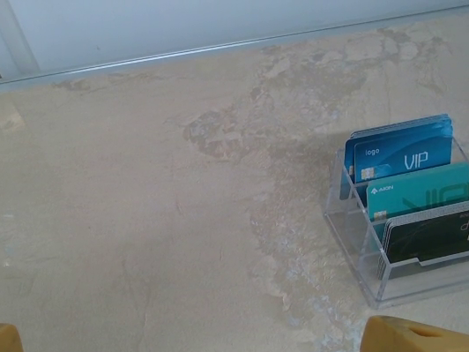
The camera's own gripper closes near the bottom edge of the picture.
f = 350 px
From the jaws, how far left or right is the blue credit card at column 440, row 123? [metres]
Best guess: 0.205 m to the right.
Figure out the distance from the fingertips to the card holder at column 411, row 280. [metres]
Distance is 0.262 m.
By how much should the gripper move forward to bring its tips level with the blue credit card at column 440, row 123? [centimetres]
Roughly 21.1 cm.
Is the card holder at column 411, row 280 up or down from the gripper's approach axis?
Move the gripper down.
